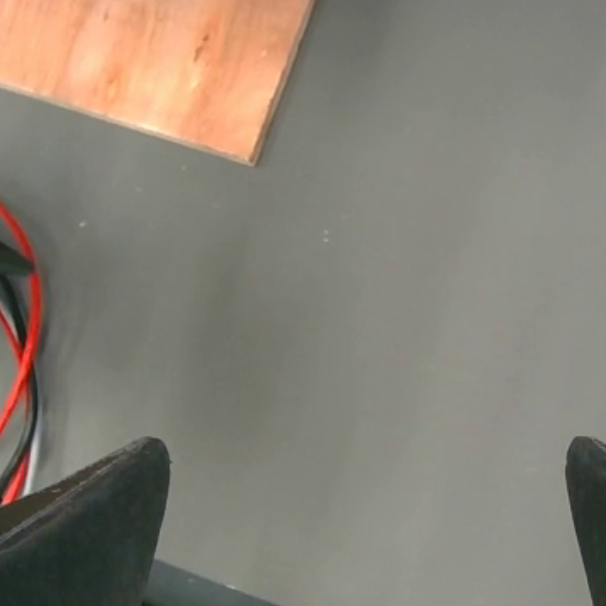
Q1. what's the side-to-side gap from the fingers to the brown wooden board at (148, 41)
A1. 15.6 cm left, approximately.

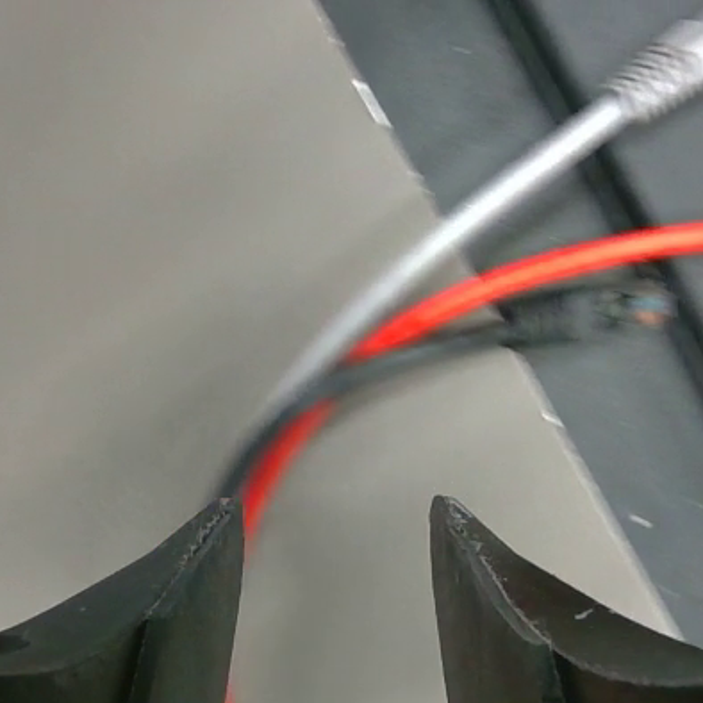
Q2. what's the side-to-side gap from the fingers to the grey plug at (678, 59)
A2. 7.5 cm right, approximately.

